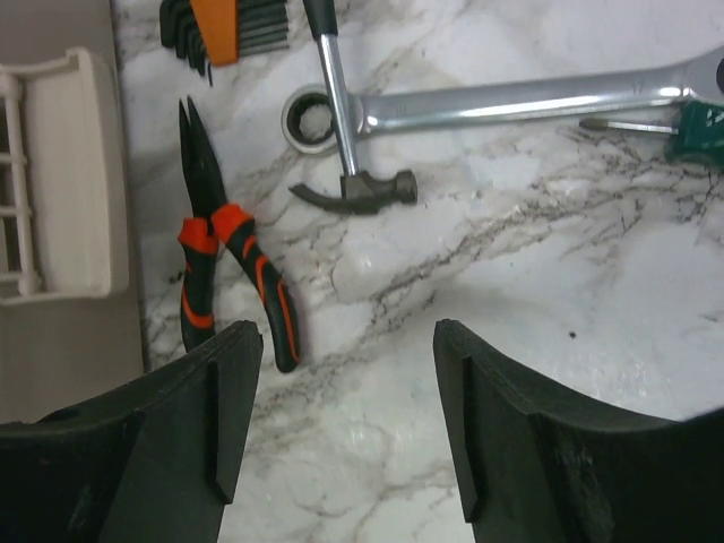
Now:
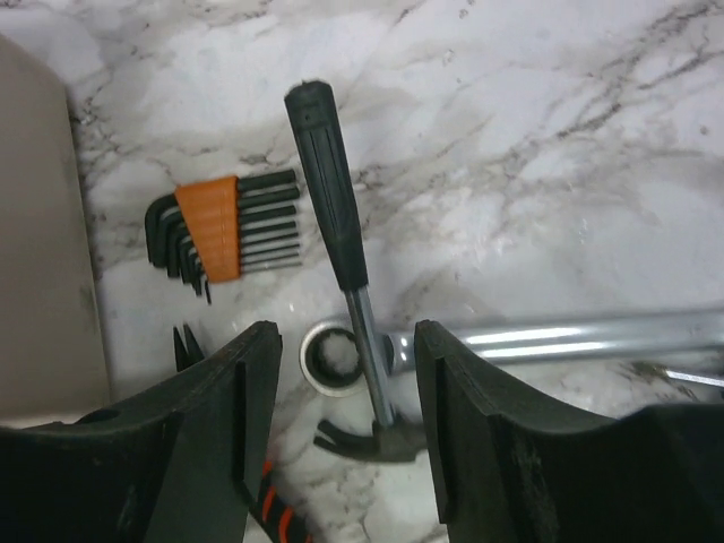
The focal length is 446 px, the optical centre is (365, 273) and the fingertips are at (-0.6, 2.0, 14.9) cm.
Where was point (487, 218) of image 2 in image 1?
out of view
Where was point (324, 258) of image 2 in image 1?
[309, 41]
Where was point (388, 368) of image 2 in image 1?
[355, 126]
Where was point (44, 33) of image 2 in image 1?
out of view
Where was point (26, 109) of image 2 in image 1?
out of view
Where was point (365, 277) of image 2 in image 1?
[335, 28]
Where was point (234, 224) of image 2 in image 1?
[233, 9]
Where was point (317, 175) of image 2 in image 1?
out of view
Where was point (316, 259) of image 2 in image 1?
[302, 42]
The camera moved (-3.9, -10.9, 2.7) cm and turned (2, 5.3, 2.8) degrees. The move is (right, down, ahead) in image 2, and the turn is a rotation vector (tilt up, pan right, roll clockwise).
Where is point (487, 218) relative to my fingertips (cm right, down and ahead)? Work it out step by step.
Match in image 1: out of view, so can't triangulate
Estimated depth ≈ 20.6 cm
Right of the camera = (x − centre x) × depth ÷ focal length = (487 − 365) × 20.6 ÷ 446 = 5.6 cm
Down from the camera = (y − centre y) × depth ÷ focal length = (218 − 273) × 20.6 ÷ 446 = -2.5 cm
From the fingertips = (right, down, depth) − fingertips = (5.6, -2.5, 20.6) − (-0.6, 2.0, 14.9) = (6.2, -4.5, 5.7) cm
If I closed now, would that point be between the fingertips? no
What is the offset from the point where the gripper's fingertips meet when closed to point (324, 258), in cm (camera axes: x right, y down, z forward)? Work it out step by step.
Match in image 1: (309, 41)
Lens distortion: small
With the camera's turn undone = (309, 41) rotated by (-2, -5.3, -2.8) degrees = (257, 61)
Disparity in y = 61 − 258 = -197 px
Pixels from centre = 61 − 273 = -212 px
Depth = (focal length × move down − pixels from centre × move ahead) ÷ disparity = (446 × (-10.9) − (-212) × 2.7) ÷ (-197) = (-4861.4 − (-572.4)) ÷ (-197) = -4289 ÷ (-197) = 21.8 cm
Right of the camera = (x − centre x) × depth ÷ focal length = (324 − 365) × 21.8 ÷ 446 = -2.0 cm
Down from the camera = (y − centre y) × depth ÷ focal length = (258 − 273) × 21.8 ÷ 446 = -0.7 cm
From the fingertips = (right, down, depth) − fingertips = (-2.0, -0.7, 21.8) − (-0.6, 2.0, 14.9) = (-1.4, -2.7, 6.9) cm
If I closed now, would that point be between the fingertips? no
